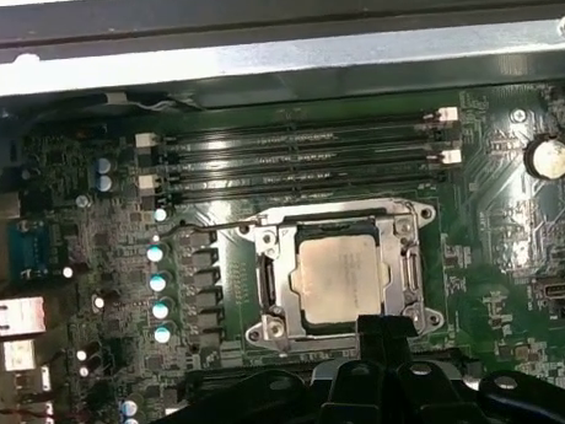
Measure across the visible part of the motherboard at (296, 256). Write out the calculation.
Real size ≈ 14.0 cm
Edges: (286, 105), (304, 372)
Apparent size = √((304 − 286)² + (372 − 105)²) = 268 px
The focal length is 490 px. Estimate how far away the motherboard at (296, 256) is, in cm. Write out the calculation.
Depth = focal length × real size / apparent size = 490 × 14.0 / 268 = 25.6 cm
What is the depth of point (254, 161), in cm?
25.4
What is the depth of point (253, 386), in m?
0.107
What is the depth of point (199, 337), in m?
0.254
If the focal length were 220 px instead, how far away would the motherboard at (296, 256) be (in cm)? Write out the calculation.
Depth = focal length × real size / apparent size = 220 × 14.0 / 268 = 11.5 cm
